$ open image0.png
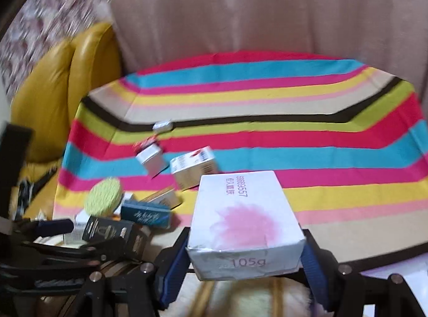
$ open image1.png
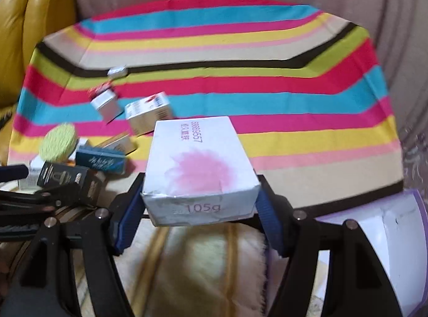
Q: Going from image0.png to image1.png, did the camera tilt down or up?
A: down
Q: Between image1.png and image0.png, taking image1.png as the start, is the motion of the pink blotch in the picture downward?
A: yes
